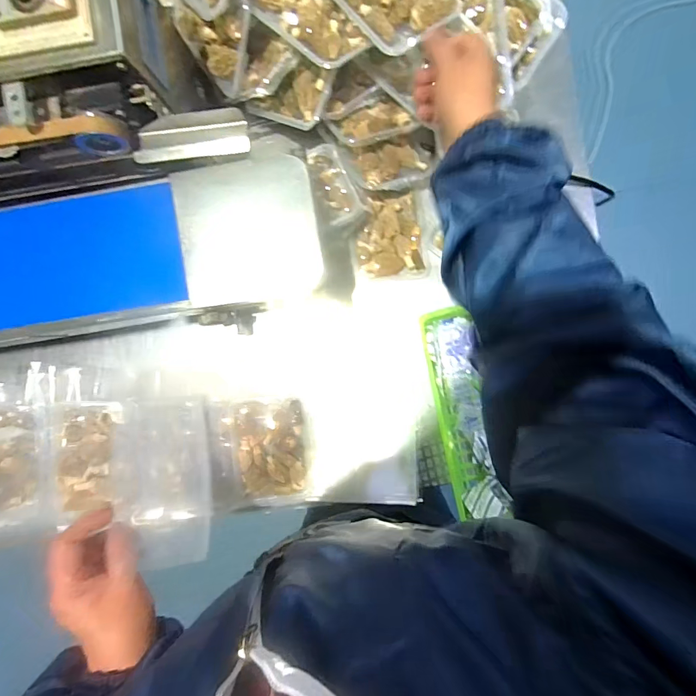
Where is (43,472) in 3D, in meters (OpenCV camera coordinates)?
(-0.425, 0.175, 0.576)

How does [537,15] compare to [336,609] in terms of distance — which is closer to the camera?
[336,609]

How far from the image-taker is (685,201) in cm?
116.3

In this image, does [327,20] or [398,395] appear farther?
[398,395]

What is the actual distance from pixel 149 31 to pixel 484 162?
0.374 m

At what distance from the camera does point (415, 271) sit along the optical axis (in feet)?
1.976

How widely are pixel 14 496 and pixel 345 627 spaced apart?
2.000 feet

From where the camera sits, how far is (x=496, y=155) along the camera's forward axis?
329mm

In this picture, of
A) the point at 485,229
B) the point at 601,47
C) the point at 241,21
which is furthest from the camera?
the point at 601,47

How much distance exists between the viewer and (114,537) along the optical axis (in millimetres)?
375

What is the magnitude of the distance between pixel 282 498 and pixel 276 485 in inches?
0.93

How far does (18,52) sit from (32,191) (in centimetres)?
17.6

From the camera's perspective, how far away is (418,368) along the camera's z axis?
0.616 meters

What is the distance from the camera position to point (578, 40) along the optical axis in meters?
1.313

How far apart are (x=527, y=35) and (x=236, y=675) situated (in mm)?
704

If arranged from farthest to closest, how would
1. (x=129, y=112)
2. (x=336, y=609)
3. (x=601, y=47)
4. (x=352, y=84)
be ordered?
(x=601, y=47)
(x=352, y=84)
(x=129, y=112)
(x=336, y=609)

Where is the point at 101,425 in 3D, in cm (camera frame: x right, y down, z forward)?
(-32.8, 10.4, 54.6)

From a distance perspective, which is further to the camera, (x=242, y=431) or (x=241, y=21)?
(x=242, y=431)

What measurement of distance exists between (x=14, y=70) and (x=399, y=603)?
1.755ft

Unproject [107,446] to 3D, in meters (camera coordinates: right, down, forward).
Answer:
(-0.327, 0.134, 0.558)

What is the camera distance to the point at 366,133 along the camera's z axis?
1.717 feet

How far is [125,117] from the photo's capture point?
414mm

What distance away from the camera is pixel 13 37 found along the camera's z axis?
0.371m
